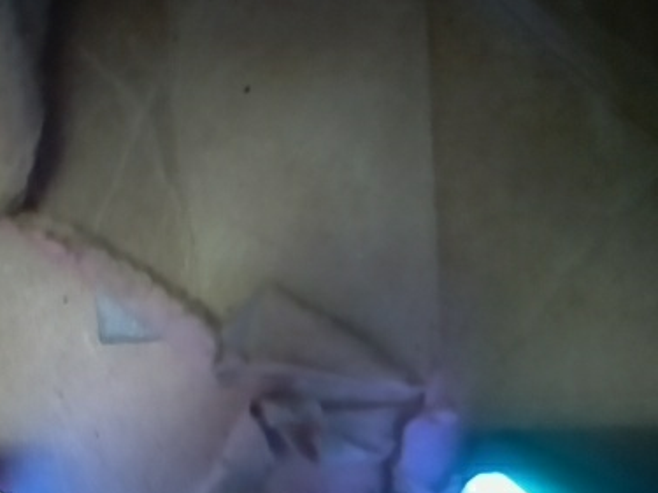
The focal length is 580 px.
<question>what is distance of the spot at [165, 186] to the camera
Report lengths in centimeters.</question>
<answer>6.3 centimeters.</answer>
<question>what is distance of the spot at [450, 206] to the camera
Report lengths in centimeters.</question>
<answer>6.8 centimeters.</answer>
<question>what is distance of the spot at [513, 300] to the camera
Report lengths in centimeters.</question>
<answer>6.8 centimeters.</answer>
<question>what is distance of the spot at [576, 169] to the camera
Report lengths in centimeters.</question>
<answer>7.1 centimeters.</answer>
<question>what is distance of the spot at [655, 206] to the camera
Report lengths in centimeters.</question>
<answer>7.2 centimeters.</answer>
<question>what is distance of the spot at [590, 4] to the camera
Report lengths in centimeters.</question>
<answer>7.1 centimeters.</answer>
